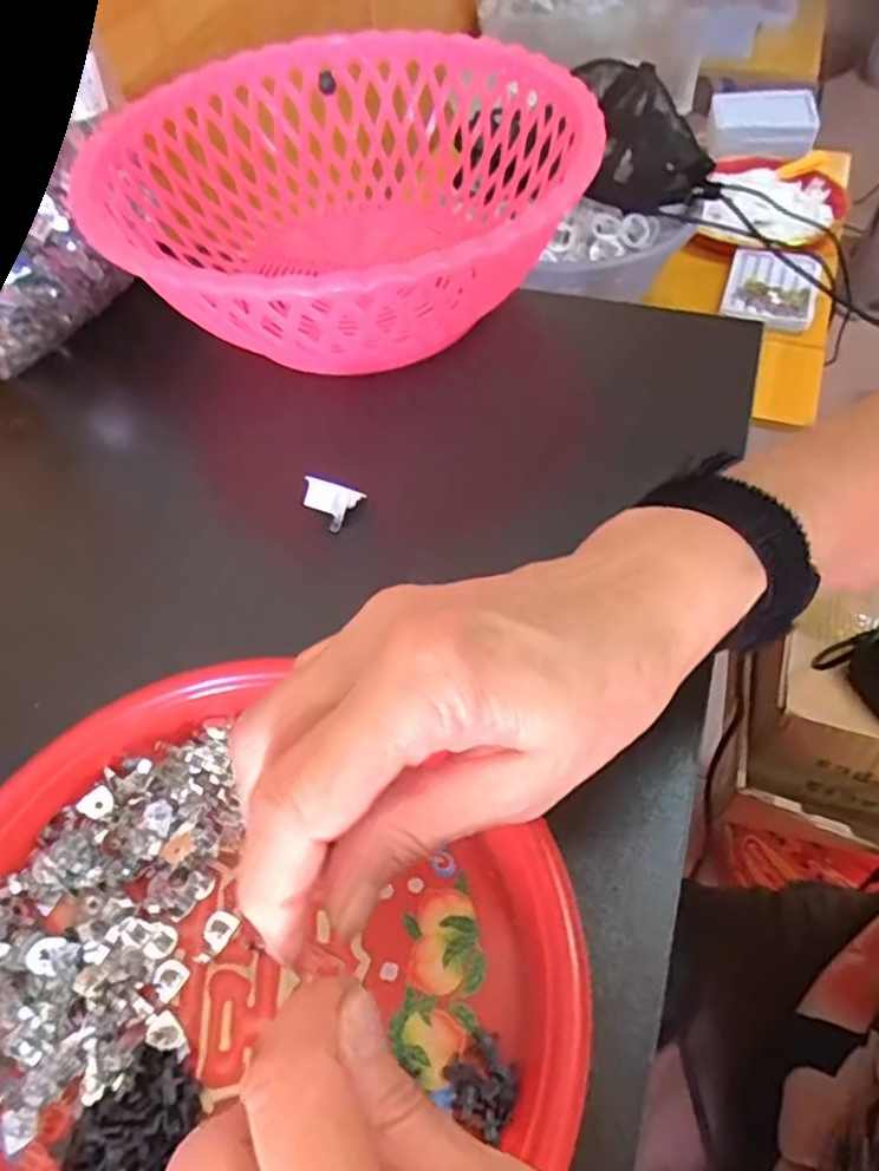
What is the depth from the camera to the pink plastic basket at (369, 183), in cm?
47.9
